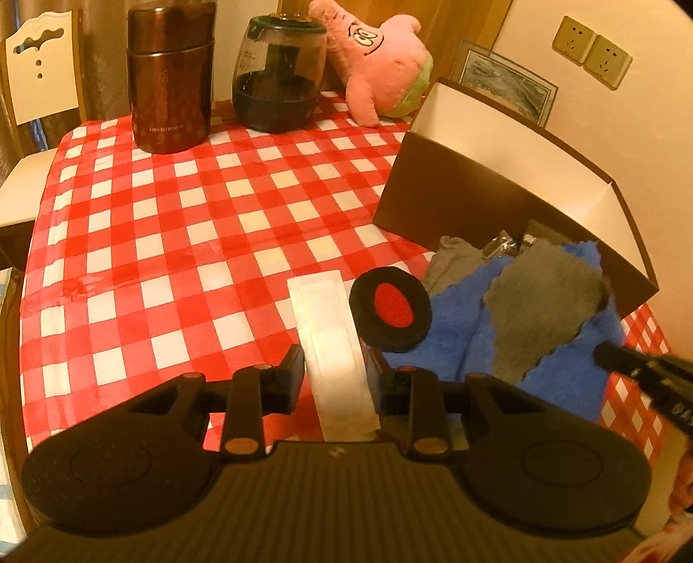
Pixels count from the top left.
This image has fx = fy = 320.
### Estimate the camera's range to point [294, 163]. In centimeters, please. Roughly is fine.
Approx. 38 cm

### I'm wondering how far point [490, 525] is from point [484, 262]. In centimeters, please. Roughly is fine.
Approx. 25 cm

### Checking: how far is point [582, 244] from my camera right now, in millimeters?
Approx. 231 mm

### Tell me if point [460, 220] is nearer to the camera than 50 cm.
Yes

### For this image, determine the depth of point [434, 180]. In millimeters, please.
Approx. 276 mm

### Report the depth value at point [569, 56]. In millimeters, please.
Approx. 399 mm

